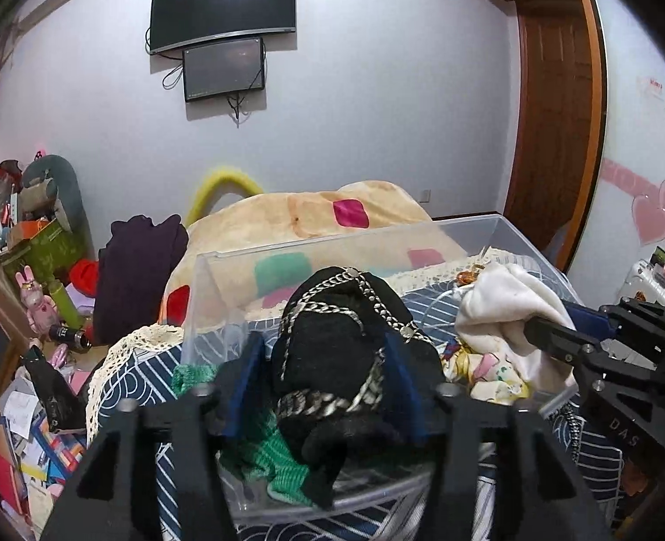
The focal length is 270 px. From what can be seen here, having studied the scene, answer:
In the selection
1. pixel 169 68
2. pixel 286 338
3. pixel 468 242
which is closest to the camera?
pixel 286 338

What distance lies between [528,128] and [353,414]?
2.371 metres

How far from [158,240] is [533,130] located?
2.395 meters

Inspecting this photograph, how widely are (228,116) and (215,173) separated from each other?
0.317 metres

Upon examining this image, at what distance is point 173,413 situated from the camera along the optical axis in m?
0.065

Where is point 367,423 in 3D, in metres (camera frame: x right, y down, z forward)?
(0.012, 0.051, 0.079)

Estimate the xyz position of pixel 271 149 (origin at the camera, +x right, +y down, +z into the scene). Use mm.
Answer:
(-319, -642, 1315)

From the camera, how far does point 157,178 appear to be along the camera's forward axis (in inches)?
46.08

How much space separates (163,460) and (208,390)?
13.8cm

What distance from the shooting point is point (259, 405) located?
9.5 cm

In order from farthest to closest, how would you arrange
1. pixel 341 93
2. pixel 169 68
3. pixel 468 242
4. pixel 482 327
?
pixel 341 93 → pixel 169 68 → pixel 468 242 → pixel 482 327

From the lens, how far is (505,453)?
0.054m

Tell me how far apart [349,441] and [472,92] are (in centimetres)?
210.7

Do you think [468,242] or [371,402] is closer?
[371,402]

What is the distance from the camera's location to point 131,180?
111.2 centimetres

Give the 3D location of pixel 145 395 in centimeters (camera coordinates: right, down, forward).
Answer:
(-14.9, 10.0, 16.2)

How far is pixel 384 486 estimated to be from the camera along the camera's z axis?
0.077 metres

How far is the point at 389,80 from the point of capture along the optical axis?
4.117 feet

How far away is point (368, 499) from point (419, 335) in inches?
3.05

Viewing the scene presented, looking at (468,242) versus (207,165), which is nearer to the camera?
(468,242)

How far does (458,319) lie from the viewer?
172mm

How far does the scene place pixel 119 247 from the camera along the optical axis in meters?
0.530
